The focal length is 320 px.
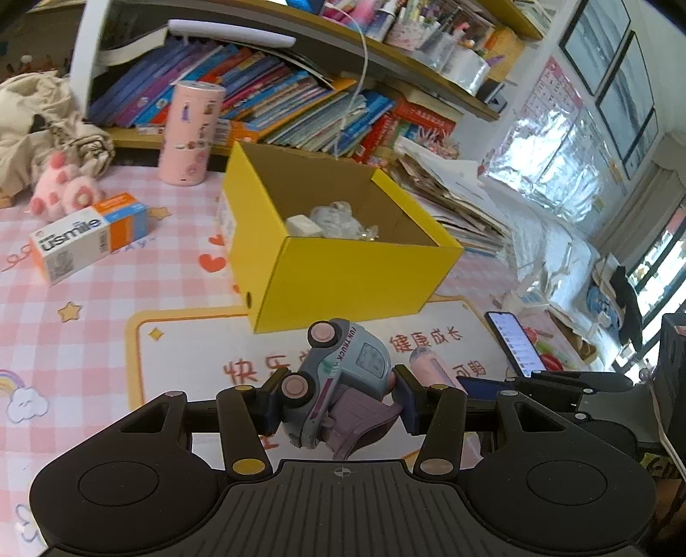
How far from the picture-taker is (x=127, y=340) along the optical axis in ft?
0.781

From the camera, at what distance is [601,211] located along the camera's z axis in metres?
2.210

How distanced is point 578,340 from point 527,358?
1.047 metres

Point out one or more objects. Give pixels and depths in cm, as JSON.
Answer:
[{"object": "yellow box", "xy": [343, 266], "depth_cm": 29.2}, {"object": "toy truck", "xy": [339, 381], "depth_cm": 12.3}, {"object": "usmile carton", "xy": [88, 238], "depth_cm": 25.2}]

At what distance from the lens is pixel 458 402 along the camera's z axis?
0.297 ft

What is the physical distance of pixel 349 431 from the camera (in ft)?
0.362

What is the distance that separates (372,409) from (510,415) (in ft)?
0.178

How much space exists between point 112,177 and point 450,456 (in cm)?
56.3

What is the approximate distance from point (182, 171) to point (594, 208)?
3.021 metres

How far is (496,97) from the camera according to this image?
652mm

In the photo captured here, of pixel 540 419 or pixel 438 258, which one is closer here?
pixel 540 419

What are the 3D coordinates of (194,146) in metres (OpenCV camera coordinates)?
(-0.228, -0.227, 0.409)

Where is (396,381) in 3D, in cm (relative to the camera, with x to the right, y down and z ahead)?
(2.2, 3.6, 13.1)

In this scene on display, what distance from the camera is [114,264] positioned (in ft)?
0.943

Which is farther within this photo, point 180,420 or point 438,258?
point 438,258

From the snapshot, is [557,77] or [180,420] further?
[557,77]

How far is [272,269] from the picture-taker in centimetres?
25.7

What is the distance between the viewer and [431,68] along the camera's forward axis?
53.1 cm
